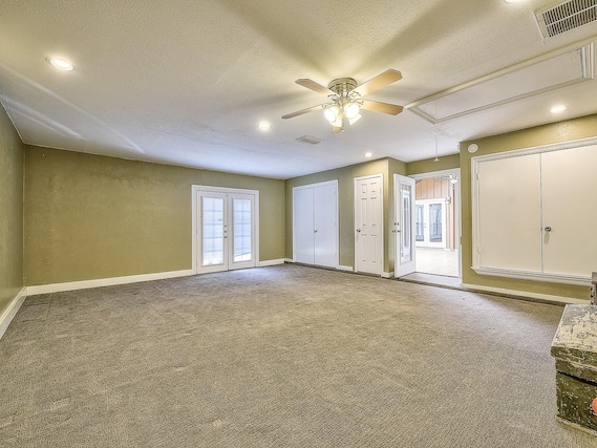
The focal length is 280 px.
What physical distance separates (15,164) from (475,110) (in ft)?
20.3

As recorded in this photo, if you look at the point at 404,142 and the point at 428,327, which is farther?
the point at 404,142

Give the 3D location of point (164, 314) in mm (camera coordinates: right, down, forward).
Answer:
(-1685, 1137, 3599)

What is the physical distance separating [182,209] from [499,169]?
20.1ft

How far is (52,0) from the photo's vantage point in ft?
5.81

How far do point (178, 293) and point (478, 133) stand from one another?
5.39 metres

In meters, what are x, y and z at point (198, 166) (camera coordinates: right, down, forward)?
(-2.23, -1.30, 6.42)

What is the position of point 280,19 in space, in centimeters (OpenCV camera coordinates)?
(-12, -139, 192)

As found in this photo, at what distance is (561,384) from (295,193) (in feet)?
22.5

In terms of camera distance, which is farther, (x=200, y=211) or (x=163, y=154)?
(x=200, y=211)

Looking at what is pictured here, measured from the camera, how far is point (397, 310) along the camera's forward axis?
11.8 ft

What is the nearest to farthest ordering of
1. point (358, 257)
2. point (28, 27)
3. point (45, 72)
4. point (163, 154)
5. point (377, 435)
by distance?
point (377, 435)
point (28, 27)
point (45, 72)
point (163, 154)
point (358, 257)

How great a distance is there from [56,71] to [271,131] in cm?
235

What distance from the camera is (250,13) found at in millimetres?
1861

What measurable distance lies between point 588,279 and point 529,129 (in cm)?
216

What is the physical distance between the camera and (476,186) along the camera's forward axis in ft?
14.7

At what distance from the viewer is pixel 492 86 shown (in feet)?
9.28

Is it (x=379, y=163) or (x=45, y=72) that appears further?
(x=379, y=163)

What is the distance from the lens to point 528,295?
4051 mm

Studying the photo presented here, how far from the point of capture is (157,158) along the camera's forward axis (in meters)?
5.73

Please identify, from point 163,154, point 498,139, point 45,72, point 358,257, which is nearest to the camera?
point 45,72

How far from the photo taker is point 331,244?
7.04 metres

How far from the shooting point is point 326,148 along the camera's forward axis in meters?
5.07
